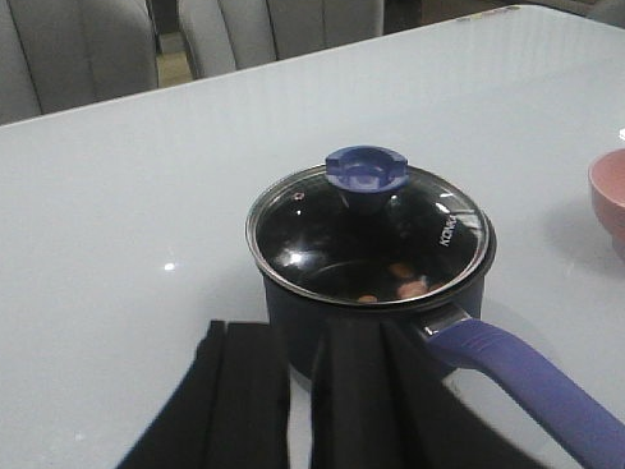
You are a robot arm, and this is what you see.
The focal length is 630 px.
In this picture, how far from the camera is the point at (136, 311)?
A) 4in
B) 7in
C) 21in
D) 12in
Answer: C)
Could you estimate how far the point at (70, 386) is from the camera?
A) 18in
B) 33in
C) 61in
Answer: A)
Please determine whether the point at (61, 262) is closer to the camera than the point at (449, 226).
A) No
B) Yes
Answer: A)
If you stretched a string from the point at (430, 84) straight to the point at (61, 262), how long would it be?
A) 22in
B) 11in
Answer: A)
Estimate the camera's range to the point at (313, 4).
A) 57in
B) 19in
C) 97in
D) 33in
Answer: A)
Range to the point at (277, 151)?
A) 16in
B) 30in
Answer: B)
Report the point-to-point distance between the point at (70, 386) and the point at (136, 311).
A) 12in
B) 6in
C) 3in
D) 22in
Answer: C)
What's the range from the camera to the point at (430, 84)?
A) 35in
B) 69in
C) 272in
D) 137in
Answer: A)
